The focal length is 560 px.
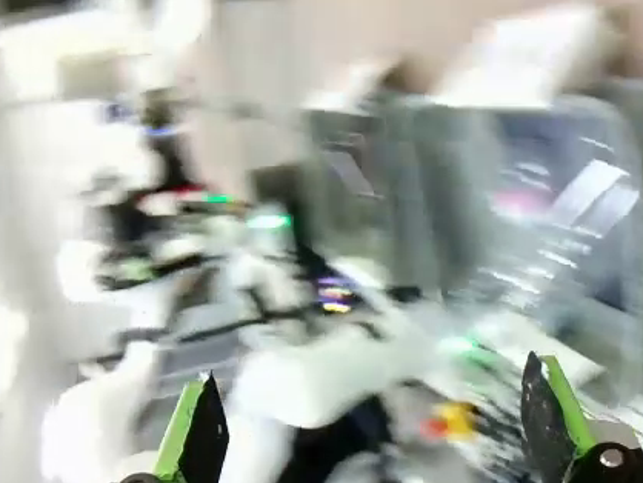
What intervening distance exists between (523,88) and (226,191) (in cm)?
185.5

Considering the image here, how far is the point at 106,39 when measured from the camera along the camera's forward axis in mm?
4590

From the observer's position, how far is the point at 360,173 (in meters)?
0.824

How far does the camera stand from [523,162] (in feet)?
1.698

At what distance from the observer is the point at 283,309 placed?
6.578 ft

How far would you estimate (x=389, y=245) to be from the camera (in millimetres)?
635

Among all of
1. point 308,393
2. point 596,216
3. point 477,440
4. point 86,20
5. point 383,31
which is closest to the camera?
point 596,216

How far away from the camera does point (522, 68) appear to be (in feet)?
1.236

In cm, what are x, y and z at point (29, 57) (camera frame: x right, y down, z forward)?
(-260.2, -163.2, 436.4)

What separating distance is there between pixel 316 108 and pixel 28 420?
3949 millimetres

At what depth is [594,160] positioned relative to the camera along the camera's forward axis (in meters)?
0.429

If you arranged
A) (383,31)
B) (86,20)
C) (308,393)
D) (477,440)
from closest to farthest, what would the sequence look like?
(383,31), (308,393), (477,440), (86,20)

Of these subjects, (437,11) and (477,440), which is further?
(477,440)

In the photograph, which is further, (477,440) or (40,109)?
(40,109)

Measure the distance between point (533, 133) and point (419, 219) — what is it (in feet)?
0.481

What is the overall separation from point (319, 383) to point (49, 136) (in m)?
4.736

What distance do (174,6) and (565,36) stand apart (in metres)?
2.130

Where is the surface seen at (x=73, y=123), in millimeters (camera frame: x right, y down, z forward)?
(-2274, -1074, 4733)

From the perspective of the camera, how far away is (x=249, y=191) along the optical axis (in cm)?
199.2

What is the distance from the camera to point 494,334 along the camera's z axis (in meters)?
0.500

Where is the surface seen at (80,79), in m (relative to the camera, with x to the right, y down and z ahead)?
(-2.182, -1.463, 4.631)

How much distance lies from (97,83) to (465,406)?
470.9cm

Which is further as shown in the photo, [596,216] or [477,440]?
[477,440]
